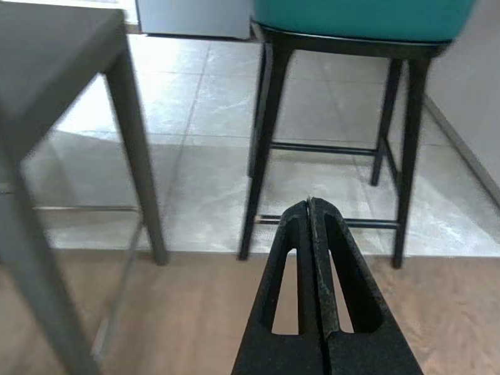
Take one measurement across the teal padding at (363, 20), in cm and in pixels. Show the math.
Physical span: about 34.9 cm
Endpoints: (255, 20), (465, 20)
Span in the image = 465 - 255 = 210 px
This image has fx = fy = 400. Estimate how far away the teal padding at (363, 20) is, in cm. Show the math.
Distance from the camera = focal length * physical span / span in the image = 400 * 34.9 / 210 = 66.5 cm
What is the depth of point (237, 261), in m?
1.017
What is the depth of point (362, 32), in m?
0.653
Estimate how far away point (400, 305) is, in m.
0.943
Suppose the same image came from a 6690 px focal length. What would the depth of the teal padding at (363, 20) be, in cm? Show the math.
Distance from the camera = focal length * physical span / span in the image = 6690 * 34.9 / 210 = 1111.8 cm
